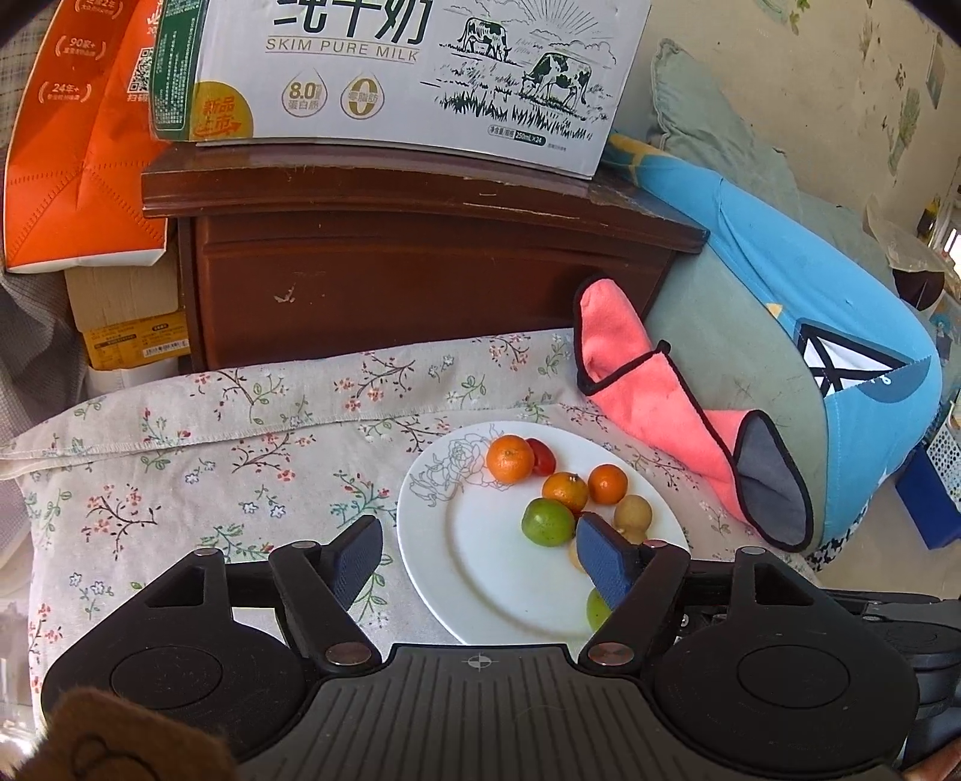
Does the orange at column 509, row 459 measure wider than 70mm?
No.
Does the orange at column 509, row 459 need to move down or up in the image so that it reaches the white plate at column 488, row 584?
down
